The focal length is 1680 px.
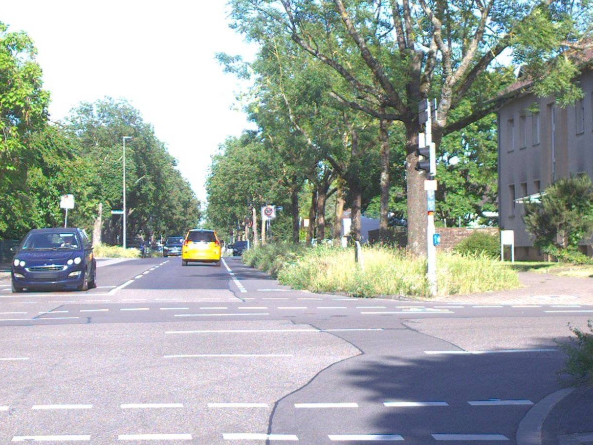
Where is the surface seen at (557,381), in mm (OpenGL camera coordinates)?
(2370, -1434, -15300)

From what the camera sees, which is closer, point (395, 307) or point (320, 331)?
point (320, 331)

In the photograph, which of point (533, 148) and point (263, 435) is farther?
point (533, 148)

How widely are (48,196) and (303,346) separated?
1901 inches

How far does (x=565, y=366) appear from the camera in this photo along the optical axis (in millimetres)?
17014

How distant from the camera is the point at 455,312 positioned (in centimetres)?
2705

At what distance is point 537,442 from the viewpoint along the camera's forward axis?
1153cm

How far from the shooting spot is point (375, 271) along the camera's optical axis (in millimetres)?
35056

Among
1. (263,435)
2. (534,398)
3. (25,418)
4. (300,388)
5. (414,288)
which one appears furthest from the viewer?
(414,288)

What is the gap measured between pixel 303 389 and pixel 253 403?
1.09 metres

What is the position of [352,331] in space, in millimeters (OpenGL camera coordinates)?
(753, -1460, -22546)

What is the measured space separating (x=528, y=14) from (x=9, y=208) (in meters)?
36.4

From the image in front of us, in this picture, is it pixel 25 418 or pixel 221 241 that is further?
pixel 221 241

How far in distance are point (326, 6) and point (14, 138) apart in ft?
57.4

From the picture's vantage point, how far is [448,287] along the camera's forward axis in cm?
3294

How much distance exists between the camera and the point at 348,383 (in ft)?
49.7

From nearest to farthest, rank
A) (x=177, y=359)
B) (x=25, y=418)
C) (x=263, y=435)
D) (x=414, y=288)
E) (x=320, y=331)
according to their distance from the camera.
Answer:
(x=263, y=435) → (x=25, y=418) → (x=177, y=359) → (x=320, y=331) → (x=414, y=288)

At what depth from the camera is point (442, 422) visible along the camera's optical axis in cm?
1244

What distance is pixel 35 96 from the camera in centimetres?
5268

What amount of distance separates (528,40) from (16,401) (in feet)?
74.3

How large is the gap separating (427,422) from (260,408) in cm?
154

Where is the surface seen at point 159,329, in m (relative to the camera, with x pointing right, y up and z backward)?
(-1.89, -1.47, -23.05)

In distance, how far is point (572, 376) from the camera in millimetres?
15122
